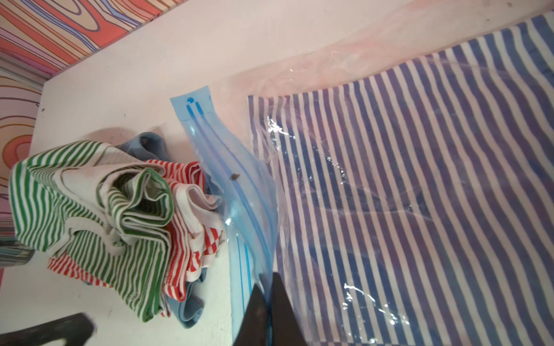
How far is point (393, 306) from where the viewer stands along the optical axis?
0.150 m

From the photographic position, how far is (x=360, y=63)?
0.199 metres

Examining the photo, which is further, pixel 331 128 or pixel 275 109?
pixel 275 109

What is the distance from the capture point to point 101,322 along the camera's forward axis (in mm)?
261

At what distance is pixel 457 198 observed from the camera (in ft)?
0.489

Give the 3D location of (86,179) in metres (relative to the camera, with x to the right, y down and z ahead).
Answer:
(-0.193, 0.007, 0.205)

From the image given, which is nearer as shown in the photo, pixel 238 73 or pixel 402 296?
pixel 402 296

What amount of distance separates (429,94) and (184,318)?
1.002 feet

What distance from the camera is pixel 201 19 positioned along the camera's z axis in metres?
0.312

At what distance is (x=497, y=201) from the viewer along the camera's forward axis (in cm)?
14.1

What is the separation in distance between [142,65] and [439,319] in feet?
1.606

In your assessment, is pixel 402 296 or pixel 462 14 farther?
pixel 462 14

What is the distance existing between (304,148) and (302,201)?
2.03 inches

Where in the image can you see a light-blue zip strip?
(209, 140)

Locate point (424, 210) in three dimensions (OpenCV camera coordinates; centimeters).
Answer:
(12.5, 2.8, 15.5)

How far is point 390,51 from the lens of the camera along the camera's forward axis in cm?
19.0

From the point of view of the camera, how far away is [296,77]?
8.81 inches

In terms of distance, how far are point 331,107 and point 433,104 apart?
0.085 m
